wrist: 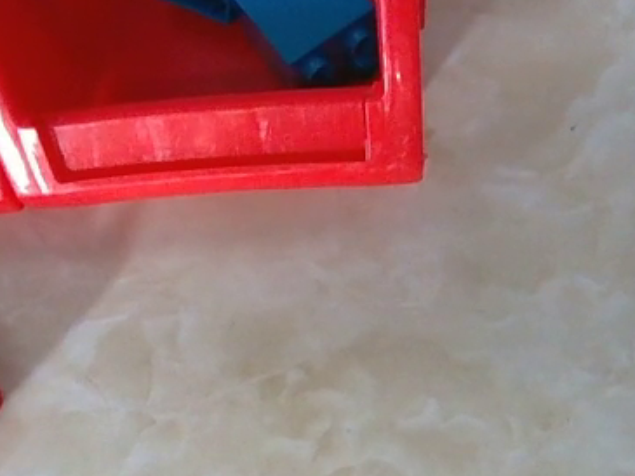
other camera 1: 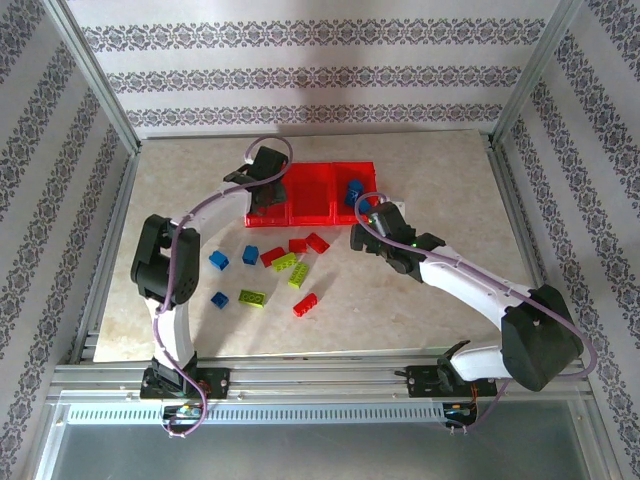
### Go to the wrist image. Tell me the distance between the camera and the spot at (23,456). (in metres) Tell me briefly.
0.214 meters, roughly.

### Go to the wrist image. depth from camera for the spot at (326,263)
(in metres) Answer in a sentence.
It's about 0.218 meters away.

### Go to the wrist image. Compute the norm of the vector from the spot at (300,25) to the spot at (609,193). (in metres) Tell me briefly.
About 0.109 meters apart.

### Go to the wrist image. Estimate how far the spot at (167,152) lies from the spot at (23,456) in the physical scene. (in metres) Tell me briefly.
~0.106 meters

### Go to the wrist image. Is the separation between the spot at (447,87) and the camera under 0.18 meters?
no

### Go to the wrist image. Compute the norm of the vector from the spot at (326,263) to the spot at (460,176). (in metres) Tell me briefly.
Looks like 0.051 meters.

